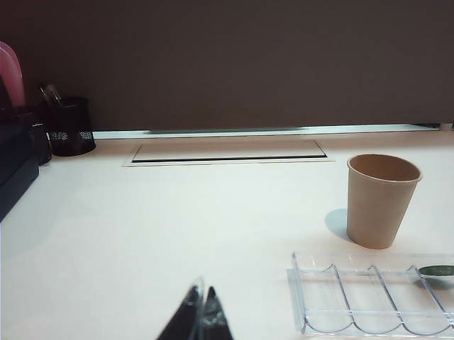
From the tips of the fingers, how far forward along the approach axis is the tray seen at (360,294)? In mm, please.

151 mm.

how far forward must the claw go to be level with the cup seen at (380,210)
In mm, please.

221 mm.

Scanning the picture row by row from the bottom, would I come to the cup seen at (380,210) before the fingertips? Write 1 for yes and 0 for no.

0.

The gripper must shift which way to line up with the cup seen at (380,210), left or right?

Right.

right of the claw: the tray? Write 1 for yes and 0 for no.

1

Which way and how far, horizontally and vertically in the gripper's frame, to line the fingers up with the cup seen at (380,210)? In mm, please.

Right 166 mm / down 127 mm.

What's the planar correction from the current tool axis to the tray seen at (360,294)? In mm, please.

Right 129 mm / down 175 mm.

